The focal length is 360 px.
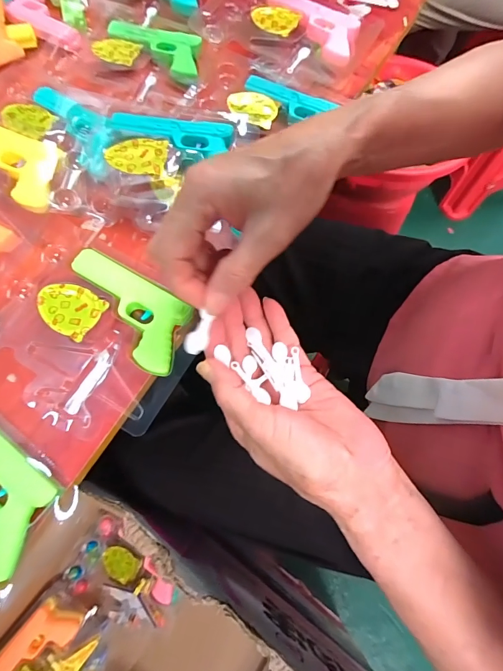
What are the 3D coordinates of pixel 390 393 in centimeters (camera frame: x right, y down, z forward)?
(12.6, 5.3, 32.8)

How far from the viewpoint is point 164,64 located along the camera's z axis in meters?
0.394

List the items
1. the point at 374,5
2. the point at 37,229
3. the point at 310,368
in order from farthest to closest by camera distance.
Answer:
the point at 374,5 → the point at 37,229 → the point at 310,368

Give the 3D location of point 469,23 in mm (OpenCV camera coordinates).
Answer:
(508, -726, 842)

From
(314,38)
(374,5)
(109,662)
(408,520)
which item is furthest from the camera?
(109,662)

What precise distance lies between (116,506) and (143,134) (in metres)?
0.350

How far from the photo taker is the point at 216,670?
60.3 centimetres

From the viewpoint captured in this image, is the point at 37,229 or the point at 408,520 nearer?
the point at 408,520

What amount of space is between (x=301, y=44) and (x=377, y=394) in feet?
1.241

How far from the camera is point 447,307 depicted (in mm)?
347

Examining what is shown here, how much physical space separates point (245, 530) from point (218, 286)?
29.6 cm

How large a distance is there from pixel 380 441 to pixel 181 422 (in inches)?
11.08

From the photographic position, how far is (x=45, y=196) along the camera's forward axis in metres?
0.313

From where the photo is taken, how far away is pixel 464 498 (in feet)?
0.879

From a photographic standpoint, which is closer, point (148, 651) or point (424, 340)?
point (424, 340)

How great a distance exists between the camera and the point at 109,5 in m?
0.390

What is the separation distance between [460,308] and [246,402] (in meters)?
0.234

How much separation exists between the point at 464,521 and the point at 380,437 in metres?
0.125

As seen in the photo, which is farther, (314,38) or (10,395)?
(314,38)

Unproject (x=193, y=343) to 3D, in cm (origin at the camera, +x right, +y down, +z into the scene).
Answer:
(-3.5, 0.5, 21.8)

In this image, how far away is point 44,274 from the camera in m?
0.306

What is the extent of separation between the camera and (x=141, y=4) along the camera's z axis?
0.407 meters

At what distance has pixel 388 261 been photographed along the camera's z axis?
0.464 meters
